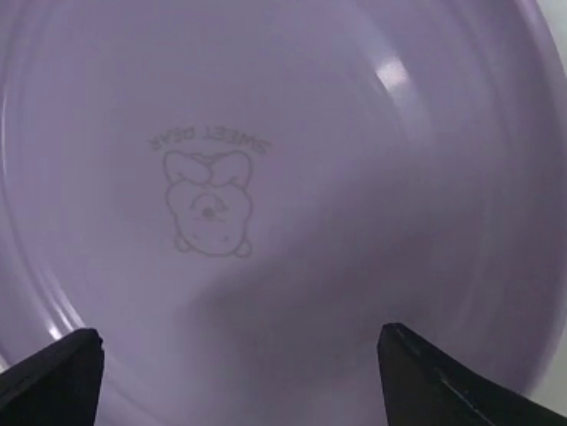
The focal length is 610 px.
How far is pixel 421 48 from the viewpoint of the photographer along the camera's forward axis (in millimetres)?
148

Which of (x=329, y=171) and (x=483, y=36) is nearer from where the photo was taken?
(x=483, y=36)

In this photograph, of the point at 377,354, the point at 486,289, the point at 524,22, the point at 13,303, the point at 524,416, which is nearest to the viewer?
the point at 524,416

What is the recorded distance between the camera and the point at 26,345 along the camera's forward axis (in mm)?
211

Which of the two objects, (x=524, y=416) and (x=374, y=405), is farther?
(x=374, y=405)

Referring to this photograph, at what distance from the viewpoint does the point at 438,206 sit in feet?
0.518

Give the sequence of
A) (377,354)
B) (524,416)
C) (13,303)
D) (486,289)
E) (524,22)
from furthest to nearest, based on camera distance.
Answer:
(13,303) > (377,354) > (486,289) > (524,22) > (524,416)

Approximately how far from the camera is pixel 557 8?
14.8cm

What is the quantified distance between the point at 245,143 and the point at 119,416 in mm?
108

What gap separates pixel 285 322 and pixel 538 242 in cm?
7.9

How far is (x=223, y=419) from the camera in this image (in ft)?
0.662

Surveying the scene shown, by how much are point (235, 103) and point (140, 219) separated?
51mm

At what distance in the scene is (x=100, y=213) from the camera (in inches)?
7.81

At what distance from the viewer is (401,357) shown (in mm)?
126

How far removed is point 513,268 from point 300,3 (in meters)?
0.084

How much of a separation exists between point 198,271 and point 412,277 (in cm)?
6.7

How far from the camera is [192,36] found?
0.559ft

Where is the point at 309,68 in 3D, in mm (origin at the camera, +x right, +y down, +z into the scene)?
(7, -37, 161)

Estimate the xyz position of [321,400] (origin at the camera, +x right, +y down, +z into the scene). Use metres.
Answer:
(0.012, 0.059, 0.188)

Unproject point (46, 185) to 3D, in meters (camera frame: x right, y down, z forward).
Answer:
(-0.080, -0.009, 0.202)

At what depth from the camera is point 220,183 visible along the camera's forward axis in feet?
0.594

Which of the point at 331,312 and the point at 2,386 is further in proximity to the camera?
the point at 331,312

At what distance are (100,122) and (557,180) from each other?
130 millimetres
